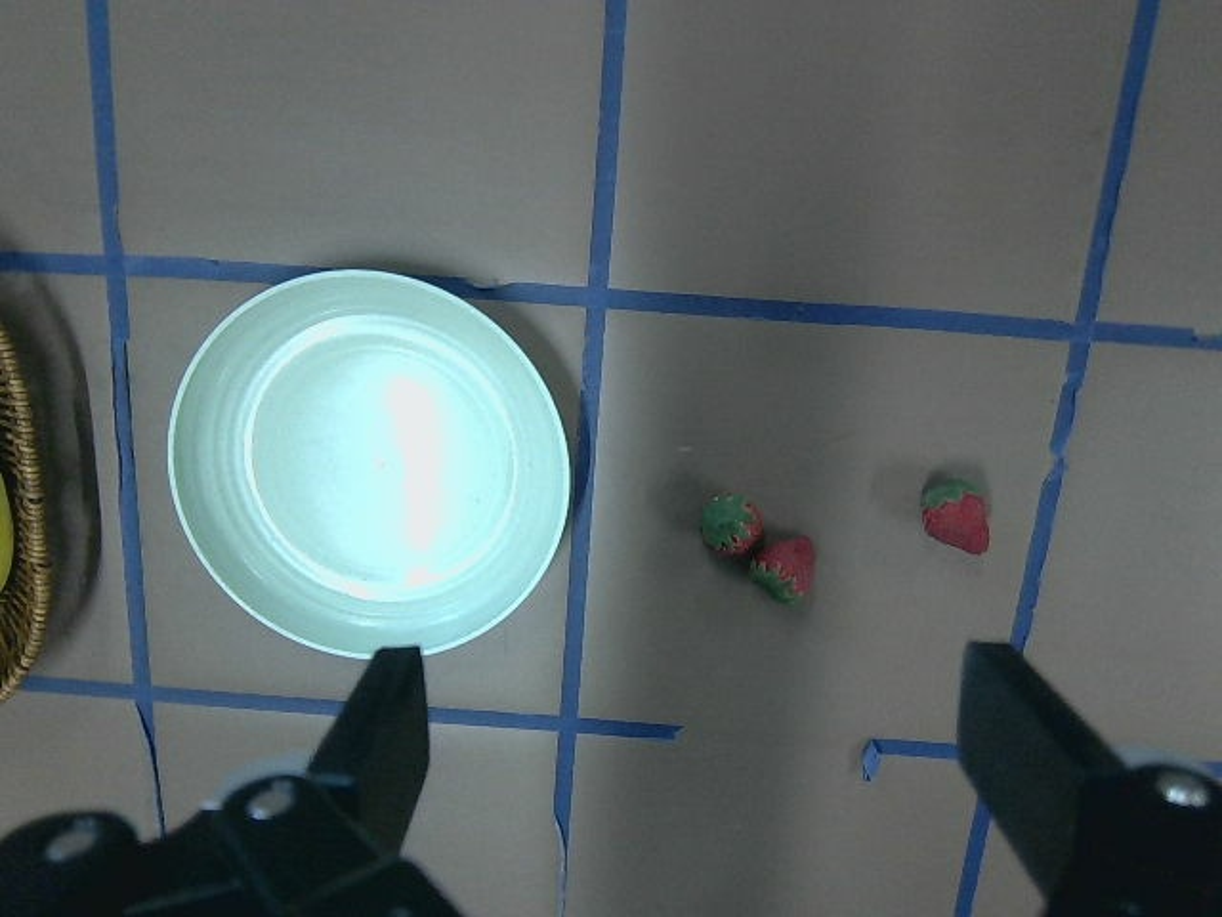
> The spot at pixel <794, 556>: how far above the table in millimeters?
23 millimeters.
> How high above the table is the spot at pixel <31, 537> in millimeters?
39 millimeters.
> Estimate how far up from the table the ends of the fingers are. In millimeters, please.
296 millimeters.
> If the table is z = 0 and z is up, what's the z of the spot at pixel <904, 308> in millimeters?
0 millimeters.
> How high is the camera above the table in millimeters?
440 millimeters.
